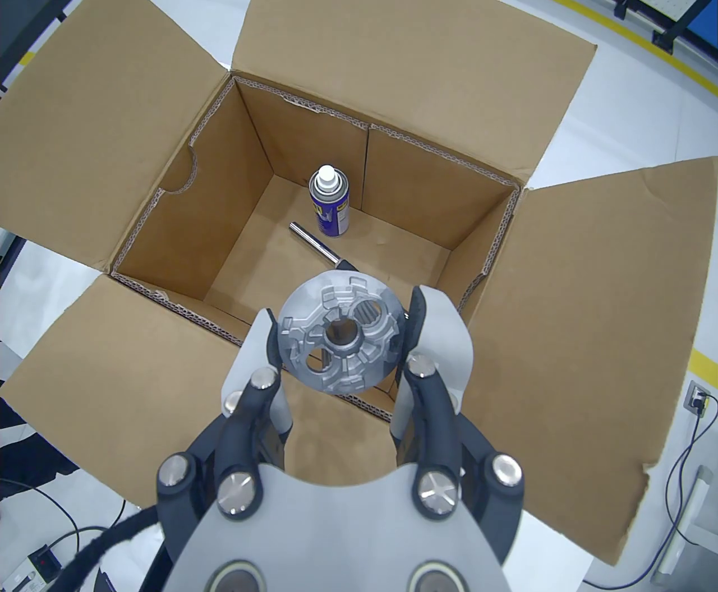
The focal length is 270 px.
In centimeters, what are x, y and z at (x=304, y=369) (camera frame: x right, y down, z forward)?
(-1.9, 3.0, 11.6)

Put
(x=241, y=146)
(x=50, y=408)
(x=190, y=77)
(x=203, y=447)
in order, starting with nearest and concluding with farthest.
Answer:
1. (x=203, y=447)
2. (x=50, y=408)
3. (x=190, y=77)
4. (x=241, y=146)

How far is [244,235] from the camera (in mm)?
389

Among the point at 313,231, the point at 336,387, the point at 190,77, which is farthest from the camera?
the point at 313,231

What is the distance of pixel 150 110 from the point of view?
0.220m

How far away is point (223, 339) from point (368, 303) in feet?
0.490

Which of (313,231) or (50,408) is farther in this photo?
(313,231)

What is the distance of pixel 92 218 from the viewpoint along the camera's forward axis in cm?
21.4

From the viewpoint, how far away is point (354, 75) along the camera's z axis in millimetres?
228

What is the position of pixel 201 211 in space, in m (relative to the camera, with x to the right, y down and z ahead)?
(-0.167, -0.099, 0.296)

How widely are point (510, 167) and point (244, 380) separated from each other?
0.259 m

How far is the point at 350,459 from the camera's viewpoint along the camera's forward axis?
18.4 cm

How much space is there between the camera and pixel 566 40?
0.188m

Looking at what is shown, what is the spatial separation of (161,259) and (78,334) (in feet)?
0.337

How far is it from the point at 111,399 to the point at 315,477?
0.151m

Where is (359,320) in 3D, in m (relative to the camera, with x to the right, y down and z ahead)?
(0.003, 0.009, 0.114)

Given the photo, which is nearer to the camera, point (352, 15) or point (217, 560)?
point (217, 560)

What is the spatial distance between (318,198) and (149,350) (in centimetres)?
20.7

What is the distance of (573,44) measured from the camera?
188 millimetres

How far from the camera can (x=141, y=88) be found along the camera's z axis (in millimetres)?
212

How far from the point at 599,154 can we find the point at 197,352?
0.692 m

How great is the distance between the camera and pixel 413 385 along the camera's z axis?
8.5cm
